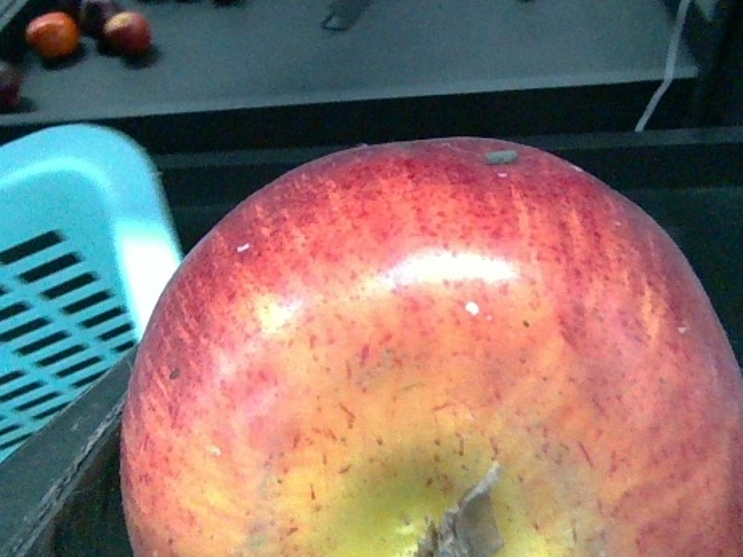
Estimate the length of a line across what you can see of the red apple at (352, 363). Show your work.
Actual span ≈ 6.2 cm
Endpoints: (135, 363), (737, 363)
Apparent span = 737 - 135 = 602 px
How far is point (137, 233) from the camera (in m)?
0.195
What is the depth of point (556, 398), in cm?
5.5
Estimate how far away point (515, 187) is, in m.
0.064
